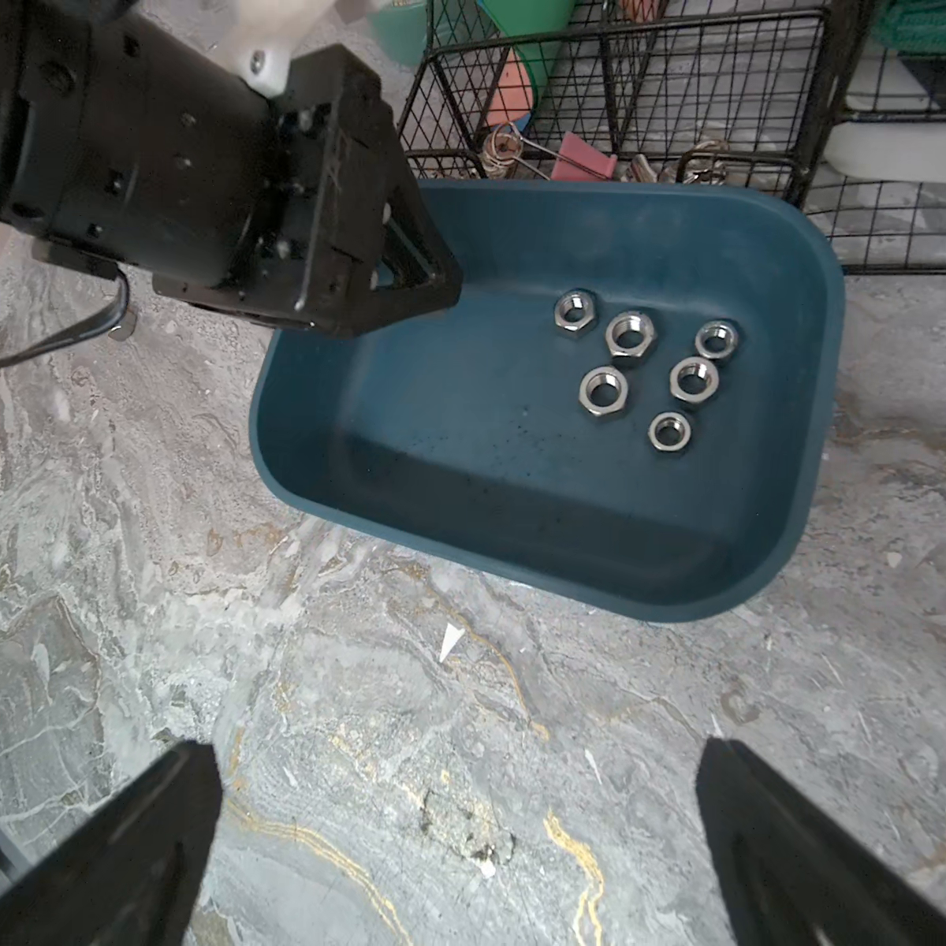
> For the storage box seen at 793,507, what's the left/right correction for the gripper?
right: 110 mm
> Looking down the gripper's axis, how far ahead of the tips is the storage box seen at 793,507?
93 mm
